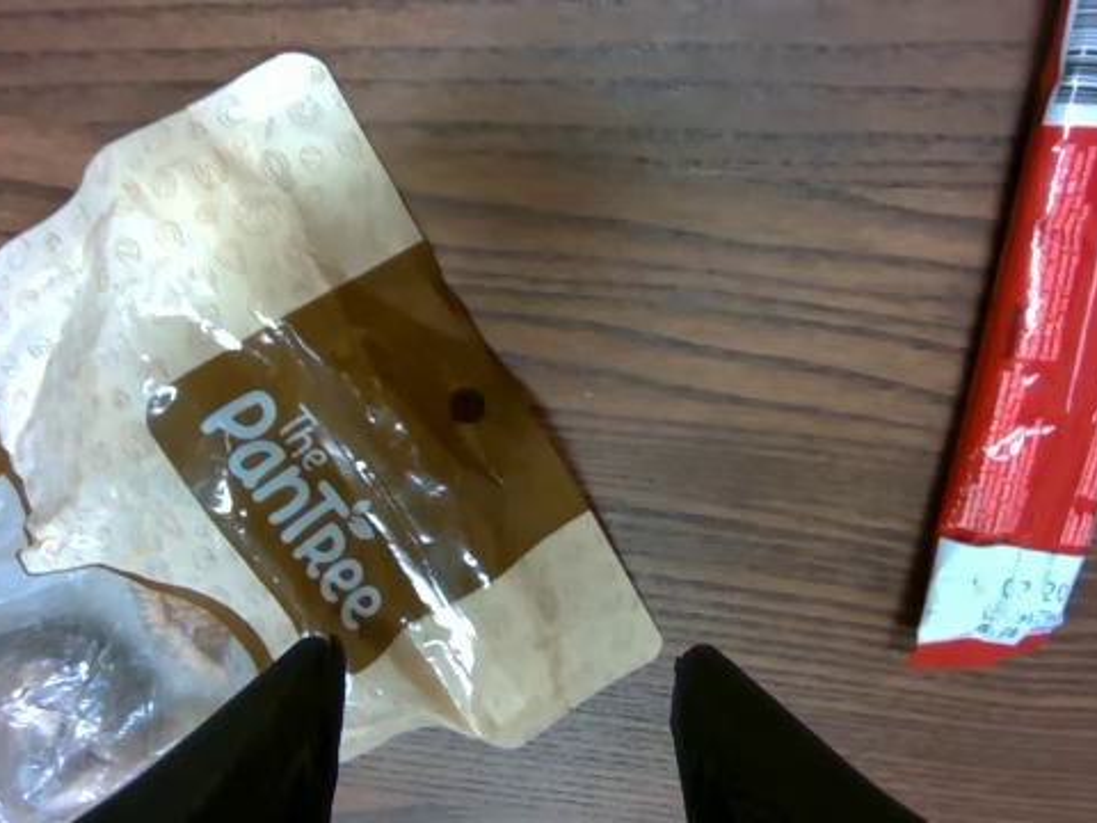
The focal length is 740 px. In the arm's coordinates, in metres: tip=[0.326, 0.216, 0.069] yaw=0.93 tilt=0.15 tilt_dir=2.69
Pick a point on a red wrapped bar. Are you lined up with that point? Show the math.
Red wrapped bar: pixel (1061, 344)
Going straight down, the gripper lands at: (525, 478)
Error right in the image ≈ 0.103 m
Error up in the image ≈ 0.033 m
Image right, in the arm's axes = (cos(yaw), sin(yaw)) = (cos(0.93), sin(0.93)) = (0.598, 0.802)
Image up, in the arm's axes = (-sin(yaw), cos(yaw)) = (-0.802, 0.598)
Move = error right × image right + error up × image up = 0.103 × (0.598, 0.802) + 0.033 × (-0.802, 0.598) = (0.035, 0.102) m
Goal = tip + move = (0.326, 0.216) + (0.035, 0.102) = (0.361, 0.318) m
Distance to move = √(0.035² + 0.102²) = 0.108 m
Lined up (within 0.02 m)? 0.108 ≥ 0.02, so no
